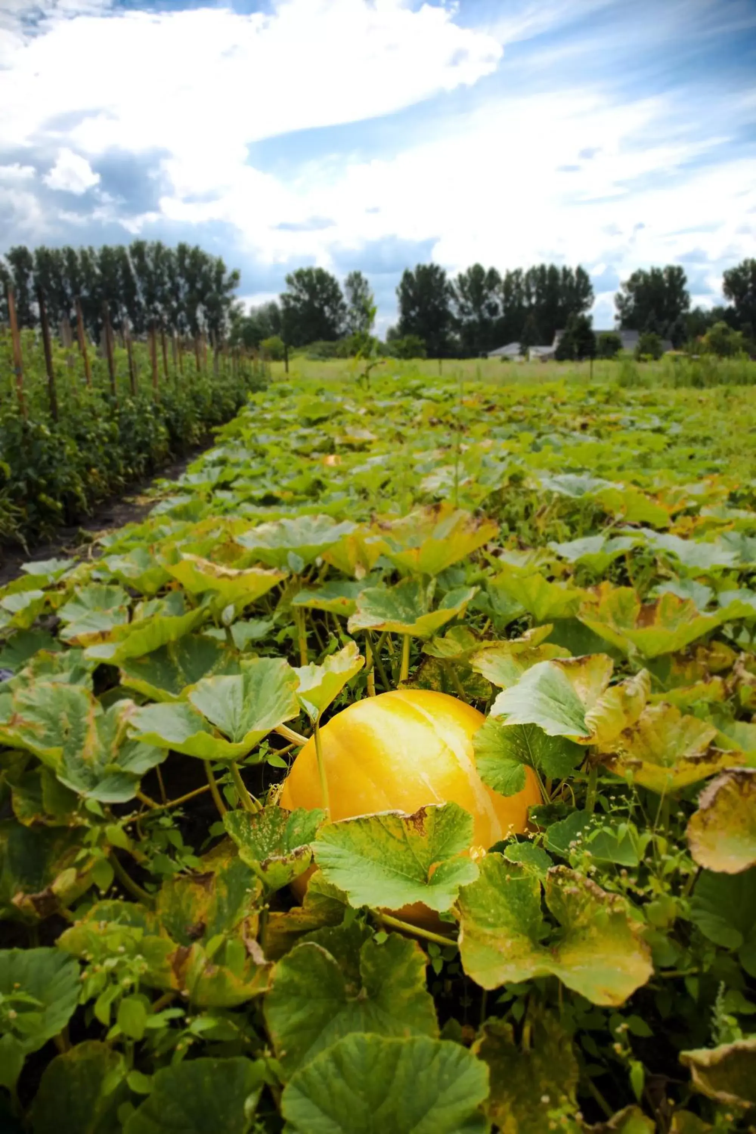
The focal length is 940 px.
**Question:** Measure the straight-line distance from the yellow pumpkin at (406, 767) to the green leaf at (570, 955).
**Answer:** It comes to 54 cm.

**Question:** How far from the vine stem at (322, 769) is point (151, 656)?
**Answer:** That's roughly 63 cm.

**Question:** What distance separates the vine stem at (322, 769) from the camera?
**Answer:** Depth: 167 cm.

**Question:** From this vantage point, how far off is the green leaf at (570, 955)?
**Answer:** 130 cm.

**Question:** What distance separates the yellow pumpkin from the camera?
**Answer:** The yellow pumpkin sits about 177 cm away.

**Question:** Given point (151, 656) and point (69, 820), return the one closer to the camera.
**Answer:** point (69, 820)

**Question:** How much extra depth does point (229, 700) have over point (374, 962)?
**Answer:** Around 36 cm deeper.

**Question:** What's the 3D distance point (229, 700) to point (374, 962)?
**Answer:** About 55 cm, straight-line.

